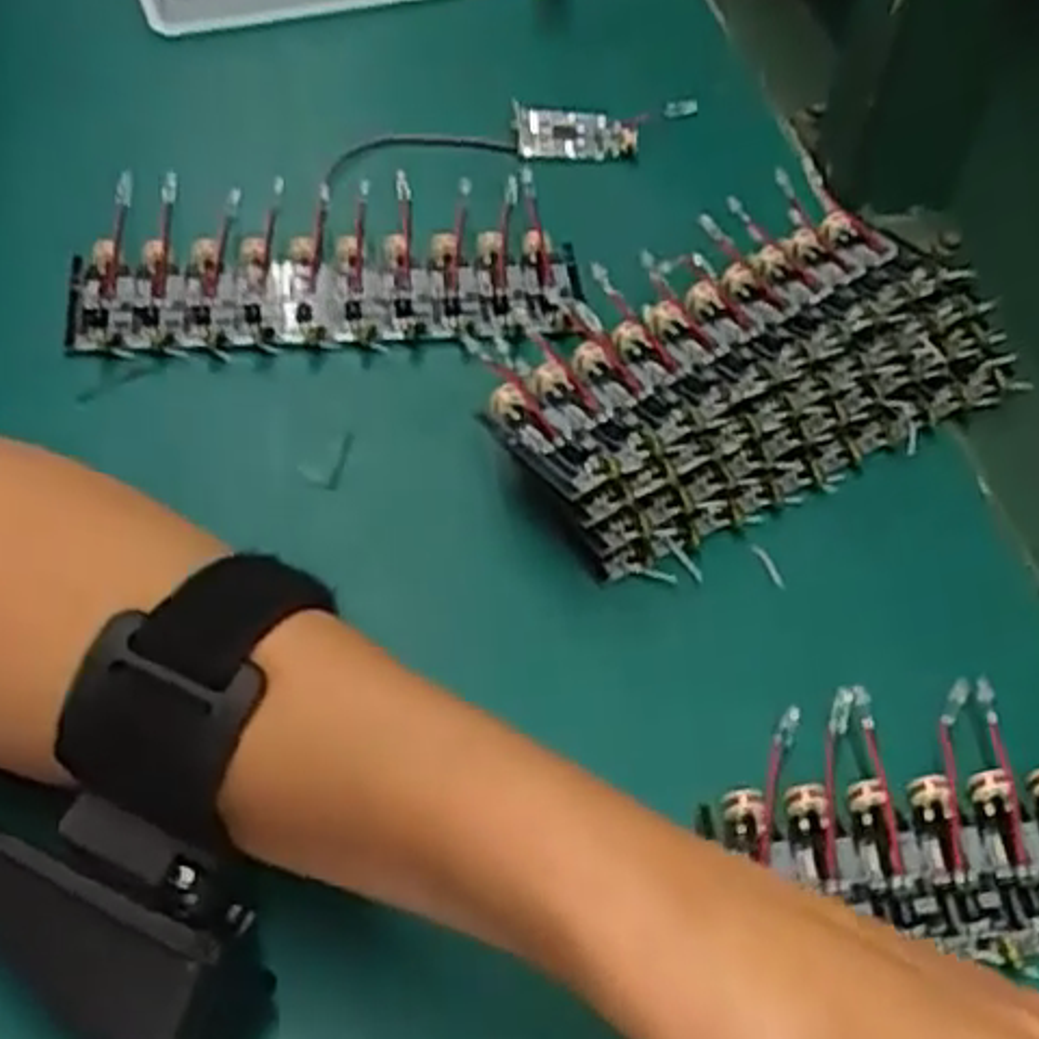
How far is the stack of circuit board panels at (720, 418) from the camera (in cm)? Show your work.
Opposite edges: (541, 492), (975, 273)
Physical size ≈ 14.8 cm
Apparent size = √((975 - 541)² + (492 - 273)²) = 486 px
Focal length ≈ 1310 px
Distance from the camera = focal length × physical size / apparent size = 1310 × 14.8 / 486 = 39.9 cm
